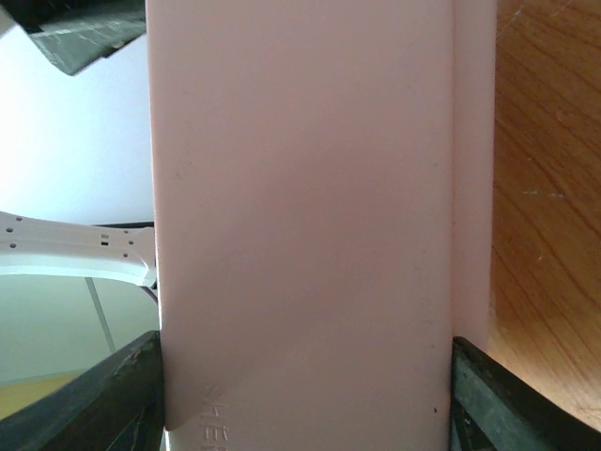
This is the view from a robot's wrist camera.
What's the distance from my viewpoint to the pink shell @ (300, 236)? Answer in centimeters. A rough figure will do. approx. 8 cm
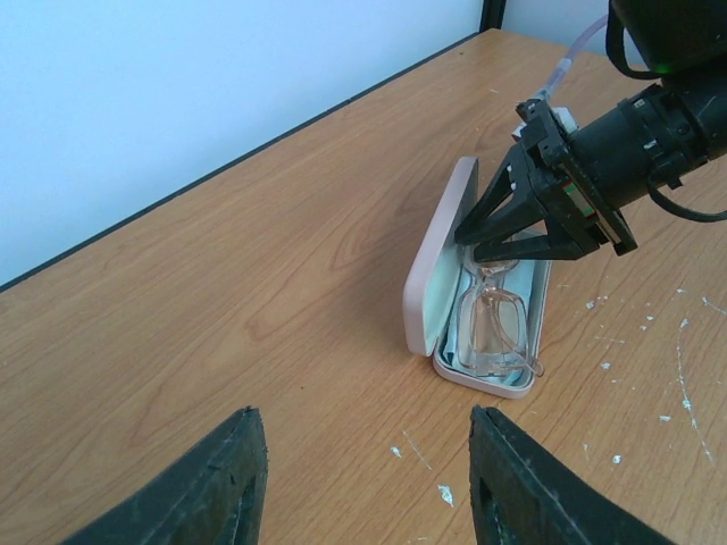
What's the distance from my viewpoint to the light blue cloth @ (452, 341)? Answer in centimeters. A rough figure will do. approx. 32 cm
